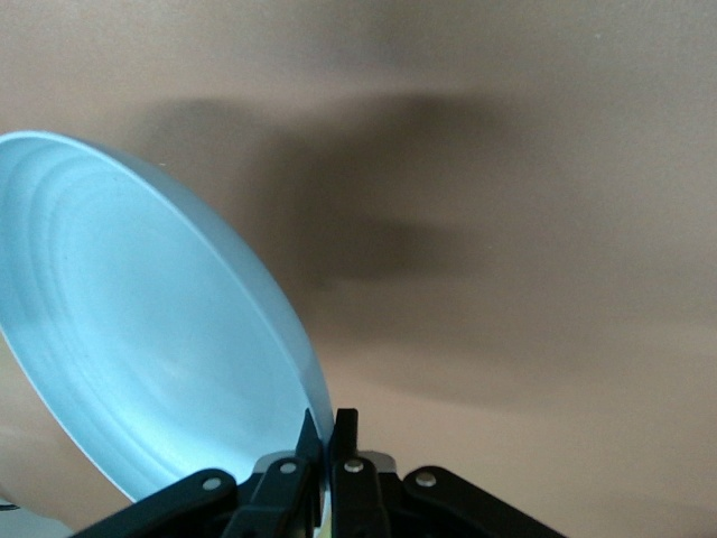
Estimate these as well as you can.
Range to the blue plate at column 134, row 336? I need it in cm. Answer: 20.1cm
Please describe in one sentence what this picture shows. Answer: A black robotic gripper holds a light blue, round, shallow dish by its rim above a plain beige-brown surface on which a soft shadow falls.
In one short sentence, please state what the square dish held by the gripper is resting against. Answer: The dish is round rather than square, and its rim is held between the gripper's jaws.
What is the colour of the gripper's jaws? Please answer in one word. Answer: Black
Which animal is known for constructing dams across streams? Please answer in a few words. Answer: The beaver
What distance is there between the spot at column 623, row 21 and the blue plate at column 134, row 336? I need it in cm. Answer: 24.4cm
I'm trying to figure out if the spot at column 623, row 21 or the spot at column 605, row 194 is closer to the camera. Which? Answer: The spot at column 623, row 21
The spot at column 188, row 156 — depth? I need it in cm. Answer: 26.3cm
